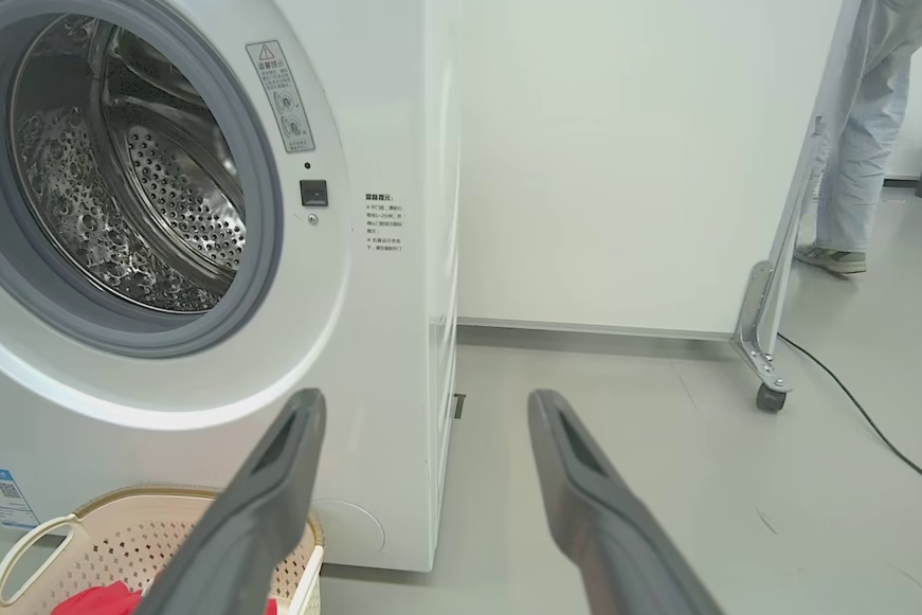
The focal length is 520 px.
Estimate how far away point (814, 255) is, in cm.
153.3
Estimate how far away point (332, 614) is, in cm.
56.7
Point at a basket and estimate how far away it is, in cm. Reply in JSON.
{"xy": [131, 528], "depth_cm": 56.0}
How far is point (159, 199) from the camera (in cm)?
77.7
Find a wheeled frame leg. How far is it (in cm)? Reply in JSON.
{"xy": [775, 385], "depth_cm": 86.6}
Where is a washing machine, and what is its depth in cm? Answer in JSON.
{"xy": [93, 184], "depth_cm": 71.3}
